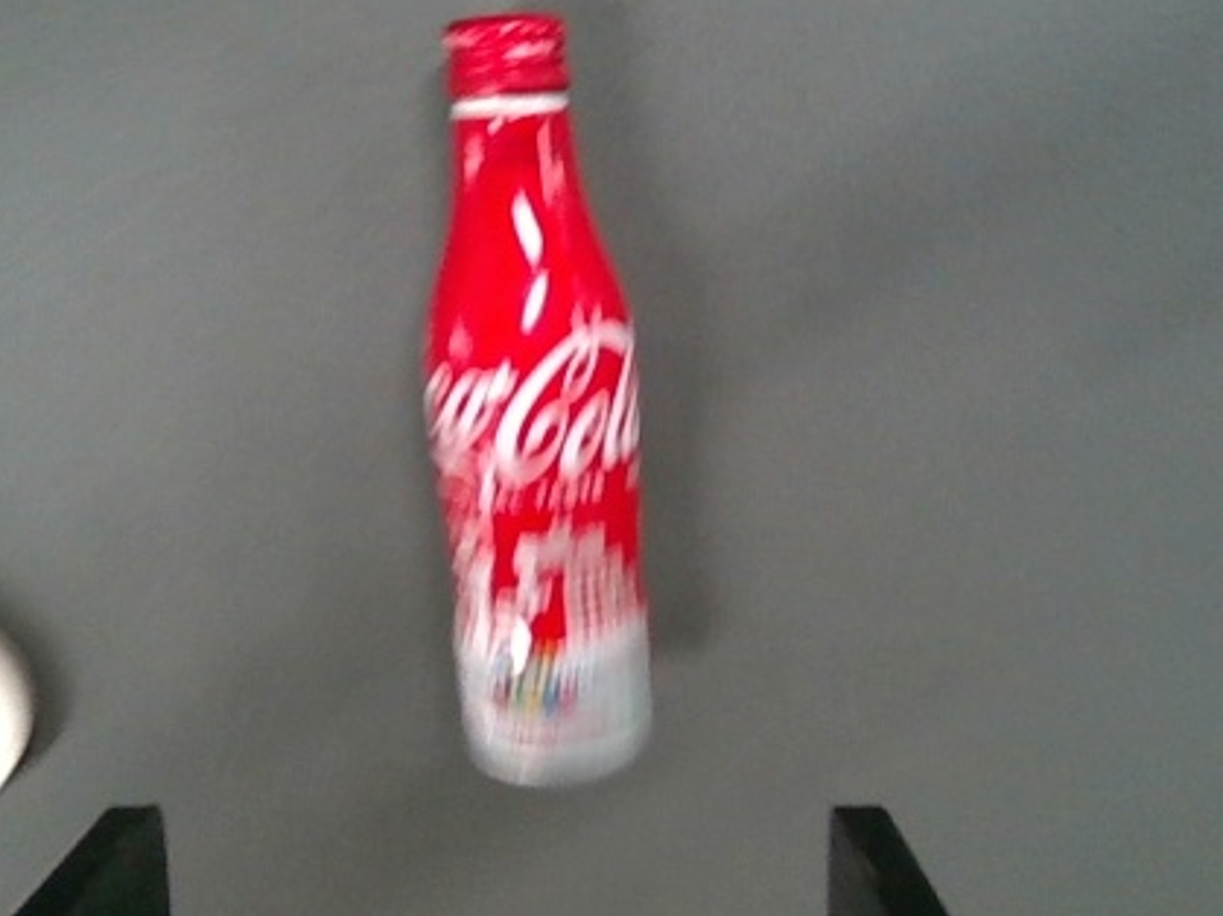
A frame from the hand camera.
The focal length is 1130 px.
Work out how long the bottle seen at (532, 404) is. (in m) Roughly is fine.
0.19 metres.
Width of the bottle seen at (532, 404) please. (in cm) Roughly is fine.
5 centimetres.
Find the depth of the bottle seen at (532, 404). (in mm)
258 millimetres.
